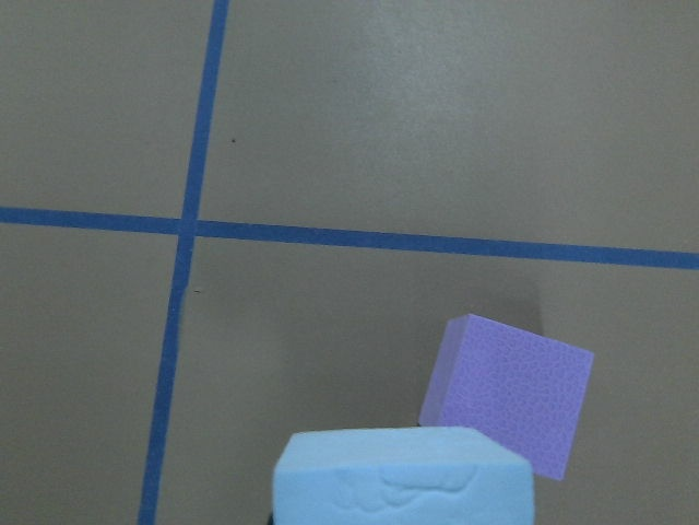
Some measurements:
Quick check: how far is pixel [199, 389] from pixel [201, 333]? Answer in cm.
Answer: About 3.3 centimeters.
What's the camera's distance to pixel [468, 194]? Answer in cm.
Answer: About 31.2 centimeters.
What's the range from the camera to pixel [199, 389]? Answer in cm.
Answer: About 29.5 centimeters.
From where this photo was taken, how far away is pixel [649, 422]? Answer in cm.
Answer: About 28.9 centimeters.
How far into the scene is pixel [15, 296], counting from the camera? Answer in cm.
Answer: About 30.4 centimeters.
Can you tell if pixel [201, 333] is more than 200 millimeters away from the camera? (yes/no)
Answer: Yes.
